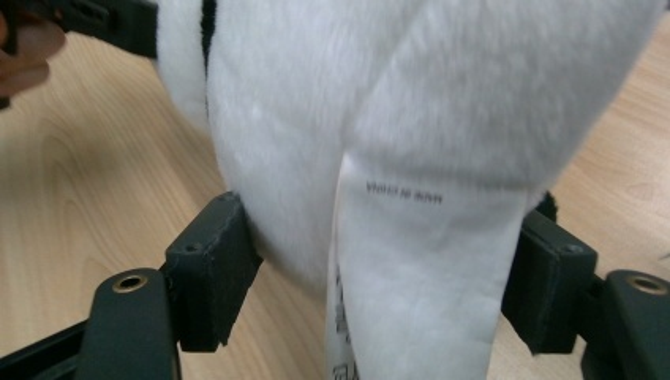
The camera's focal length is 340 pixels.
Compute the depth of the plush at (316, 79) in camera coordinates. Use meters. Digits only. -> 0.081
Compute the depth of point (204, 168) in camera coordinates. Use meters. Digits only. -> 0.249
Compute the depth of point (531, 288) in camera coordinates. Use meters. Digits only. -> 0.073
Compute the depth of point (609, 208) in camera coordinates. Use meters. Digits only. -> 0.193
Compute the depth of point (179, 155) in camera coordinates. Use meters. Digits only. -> 0.260
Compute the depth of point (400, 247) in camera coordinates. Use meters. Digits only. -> 0.067
